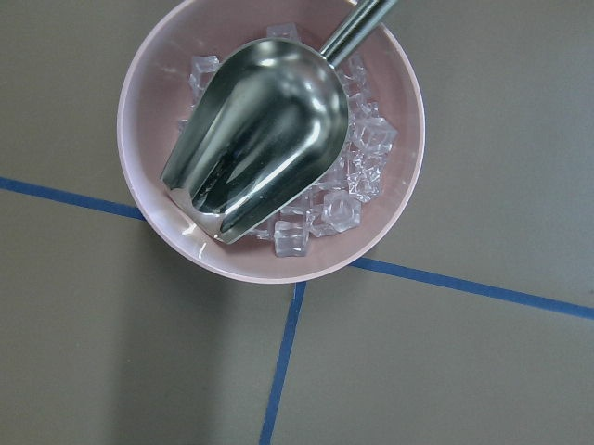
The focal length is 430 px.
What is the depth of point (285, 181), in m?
0.291
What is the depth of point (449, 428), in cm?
38.8
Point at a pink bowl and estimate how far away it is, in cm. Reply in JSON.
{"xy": [200, 27], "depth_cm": 30.3}
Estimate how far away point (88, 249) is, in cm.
37.5
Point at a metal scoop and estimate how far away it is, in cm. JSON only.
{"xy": [264, 132], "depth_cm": 28.2}
